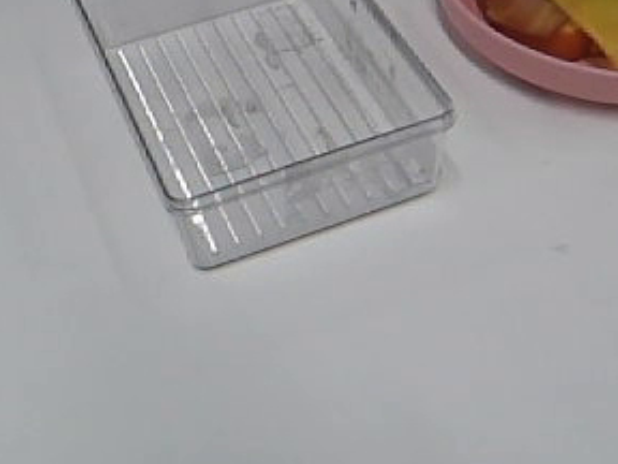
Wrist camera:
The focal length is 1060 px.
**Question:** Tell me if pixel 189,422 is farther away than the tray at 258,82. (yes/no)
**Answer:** No.

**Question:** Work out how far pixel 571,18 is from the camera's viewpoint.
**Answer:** About 0.534 meters.

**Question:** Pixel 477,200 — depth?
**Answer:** About 0.491 meters.

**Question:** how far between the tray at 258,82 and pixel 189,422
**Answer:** About 0.207 meters.

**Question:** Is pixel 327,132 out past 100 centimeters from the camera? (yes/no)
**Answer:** No.

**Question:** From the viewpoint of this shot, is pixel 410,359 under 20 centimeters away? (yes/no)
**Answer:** No.

